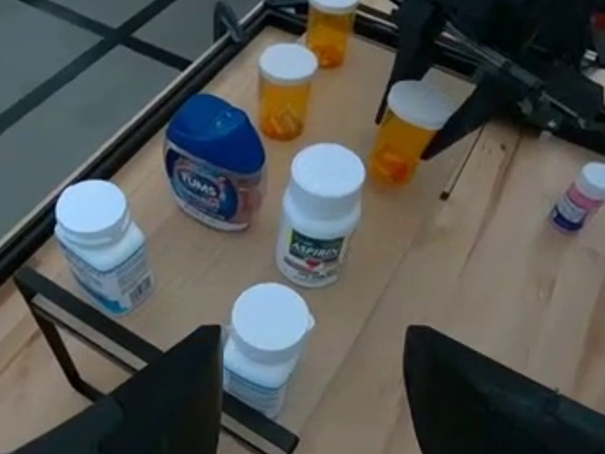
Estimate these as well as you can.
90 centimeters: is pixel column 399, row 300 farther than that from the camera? no
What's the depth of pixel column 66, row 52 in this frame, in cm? 205.3 centimeters.
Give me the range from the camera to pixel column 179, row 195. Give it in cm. It's about 39.7 centimeters away.
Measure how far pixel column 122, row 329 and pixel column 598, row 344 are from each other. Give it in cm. Close to 47.1 centimeters.
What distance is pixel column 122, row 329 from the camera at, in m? About 0.315 meters from the camera.
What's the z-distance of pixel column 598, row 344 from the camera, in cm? About 56.1 centimeters from the camera.
